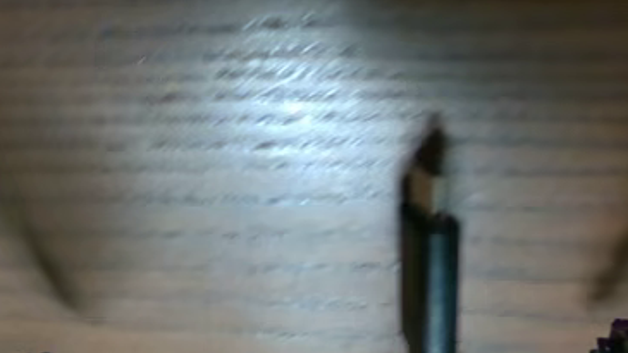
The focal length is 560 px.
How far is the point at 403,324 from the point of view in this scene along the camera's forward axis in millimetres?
99

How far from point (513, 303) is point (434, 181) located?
35 millimetres

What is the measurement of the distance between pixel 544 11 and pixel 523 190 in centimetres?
2.8

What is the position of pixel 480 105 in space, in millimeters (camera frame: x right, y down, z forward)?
(22, -9, 74)

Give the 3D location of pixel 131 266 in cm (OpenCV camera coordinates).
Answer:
(-3.2, 1.5, 9.6)

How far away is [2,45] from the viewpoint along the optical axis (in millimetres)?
69

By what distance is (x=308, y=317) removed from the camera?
0.106 m

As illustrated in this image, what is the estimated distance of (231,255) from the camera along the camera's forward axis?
3.71 inches

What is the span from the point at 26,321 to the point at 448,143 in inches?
3.41

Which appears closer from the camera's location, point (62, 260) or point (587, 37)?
point (587, 37)

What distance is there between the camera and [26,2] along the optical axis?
0.214 feet

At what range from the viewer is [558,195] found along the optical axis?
8.5 cm

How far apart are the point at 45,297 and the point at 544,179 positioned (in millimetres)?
89

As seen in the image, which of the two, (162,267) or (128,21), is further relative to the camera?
(162,267)

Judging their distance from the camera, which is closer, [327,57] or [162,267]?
[327,57]

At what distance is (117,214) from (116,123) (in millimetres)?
18

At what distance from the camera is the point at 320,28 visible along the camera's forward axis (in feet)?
0.221

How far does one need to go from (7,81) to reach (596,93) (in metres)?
0.077

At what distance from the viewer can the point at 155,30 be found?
67 mm

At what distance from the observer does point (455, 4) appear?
65 mm

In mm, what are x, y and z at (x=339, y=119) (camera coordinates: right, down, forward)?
(3, -8, 76)
